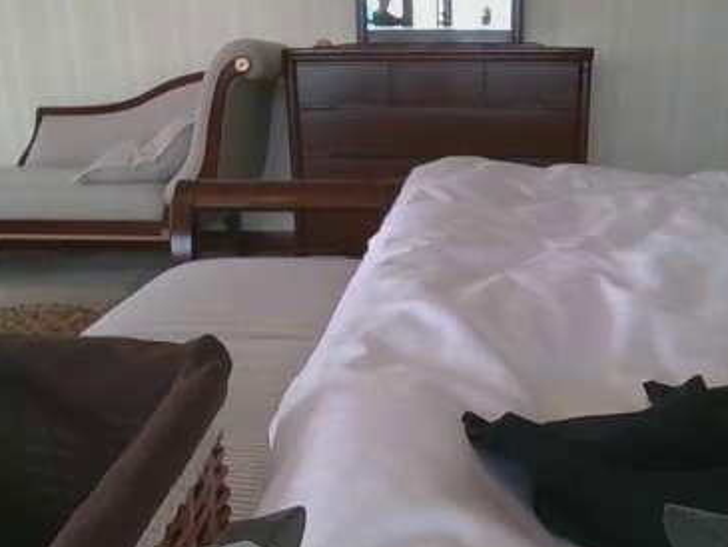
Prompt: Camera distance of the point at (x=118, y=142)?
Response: The camera is 3459 mm from the point at (x=118, y=142).

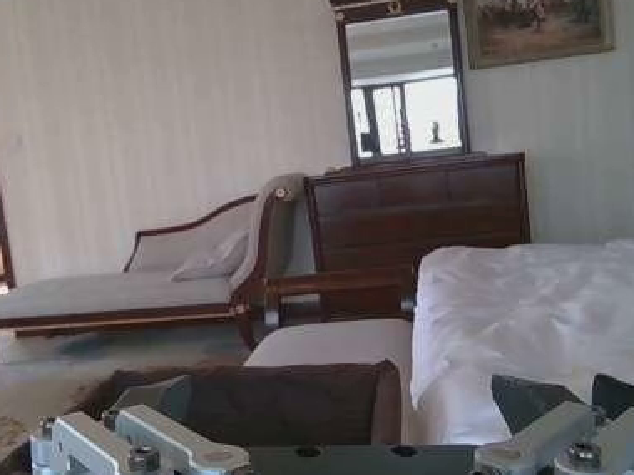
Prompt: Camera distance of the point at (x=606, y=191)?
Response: The camera is 3787 mm from the point at (x=606, y=191).

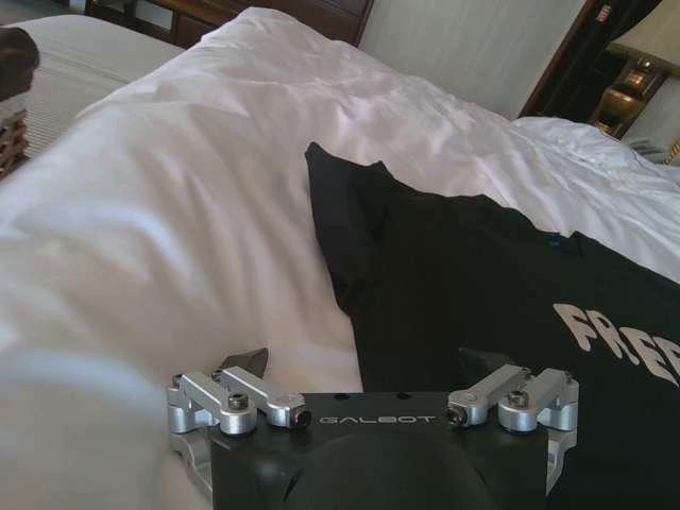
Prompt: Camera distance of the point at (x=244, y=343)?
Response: The camera is 179 mm from the point at (x=244, y=343).

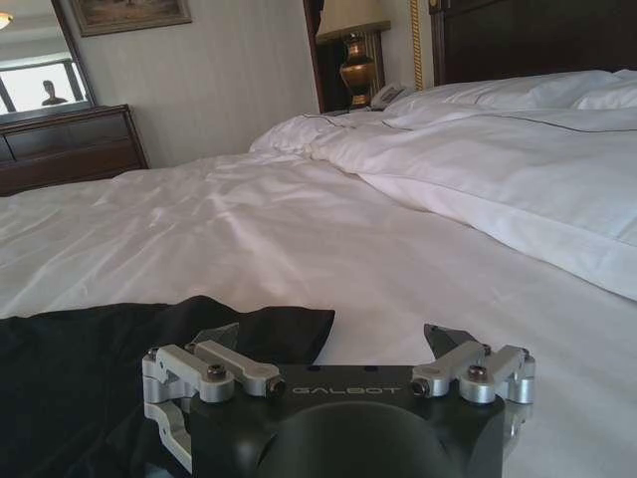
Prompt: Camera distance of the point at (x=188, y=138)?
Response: The camera is 3225 mm from the point at (x=188, y=138).

